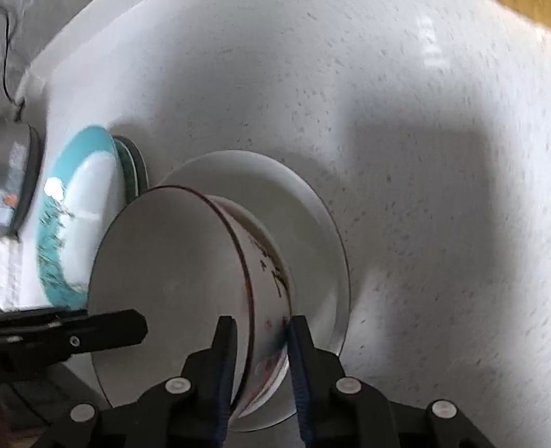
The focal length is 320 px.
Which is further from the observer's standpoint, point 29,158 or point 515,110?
point 29,158

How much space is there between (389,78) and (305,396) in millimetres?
214

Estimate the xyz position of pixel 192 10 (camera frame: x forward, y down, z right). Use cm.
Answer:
(34.4, -28.5, -10.5)

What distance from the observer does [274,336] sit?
120 mm

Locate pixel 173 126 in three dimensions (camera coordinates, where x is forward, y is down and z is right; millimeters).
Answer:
(304, -101, -103)

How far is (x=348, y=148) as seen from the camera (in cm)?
21.5

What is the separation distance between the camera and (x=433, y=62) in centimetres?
19.2

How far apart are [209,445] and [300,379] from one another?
35mm

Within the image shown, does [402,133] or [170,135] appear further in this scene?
[170,135]

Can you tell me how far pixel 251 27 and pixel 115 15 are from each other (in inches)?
14.78

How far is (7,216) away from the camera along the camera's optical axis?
1.461 ft

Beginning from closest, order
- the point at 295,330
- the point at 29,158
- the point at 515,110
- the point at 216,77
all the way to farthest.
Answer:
the point at 295,330 < the point at 515,110 < the point at 216,77 < the point at 29,158

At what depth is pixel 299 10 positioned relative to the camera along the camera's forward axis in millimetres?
256

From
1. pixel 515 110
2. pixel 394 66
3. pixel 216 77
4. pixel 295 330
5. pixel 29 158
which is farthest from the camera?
pixel 29 158

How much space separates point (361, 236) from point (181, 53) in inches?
11.56

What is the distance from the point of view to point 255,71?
266 millimetres

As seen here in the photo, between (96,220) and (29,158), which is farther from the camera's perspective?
(29,158)

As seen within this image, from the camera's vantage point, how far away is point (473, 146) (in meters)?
0.173

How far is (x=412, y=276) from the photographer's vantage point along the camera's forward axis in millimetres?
182

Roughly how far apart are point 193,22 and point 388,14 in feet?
0.794

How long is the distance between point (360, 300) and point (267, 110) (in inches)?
6.48

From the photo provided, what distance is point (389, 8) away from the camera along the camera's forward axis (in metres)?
0.213

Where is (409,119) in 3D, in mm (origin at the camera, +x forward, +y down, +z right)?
(197, -72, 91)
